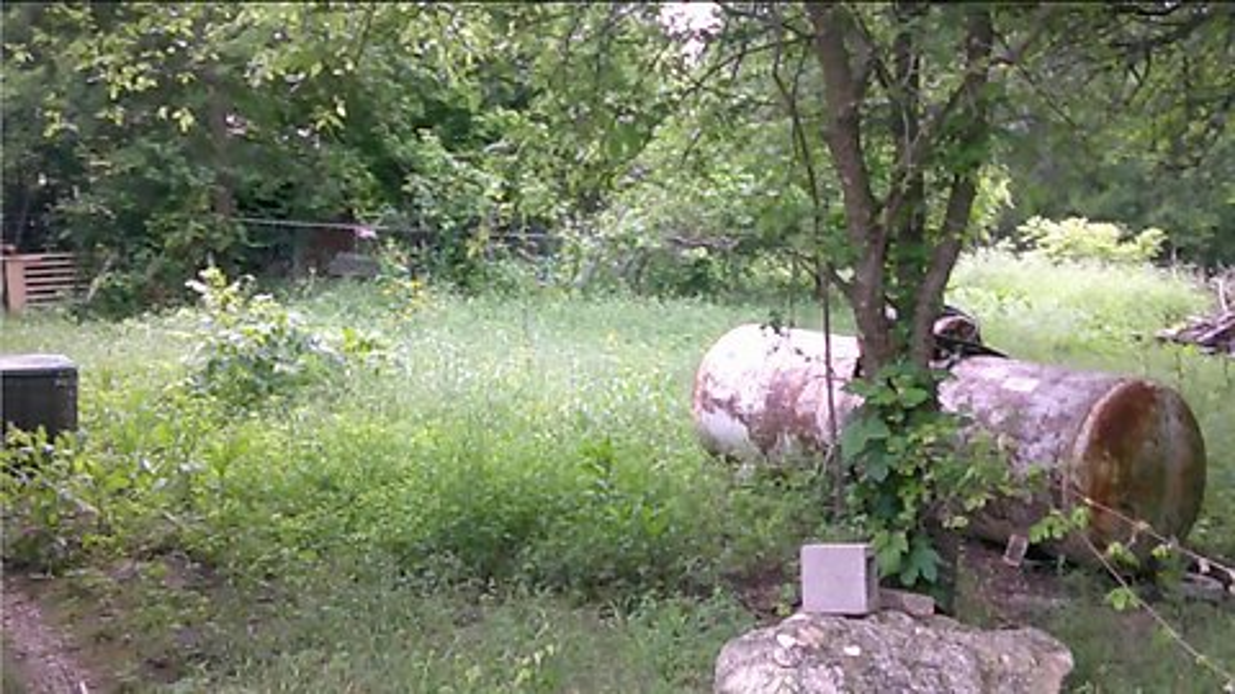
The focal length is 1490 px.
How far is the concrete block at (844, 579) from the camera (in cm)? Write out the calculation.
Edges: (800, 580), (878, 580)
True span ≈ 22.9 cm
Apparent span = 878 − 800 = 78 px
Distance from the camera = focal length × true span / apparent span = 1490 × 22.9 / 78 = 437.4 cm
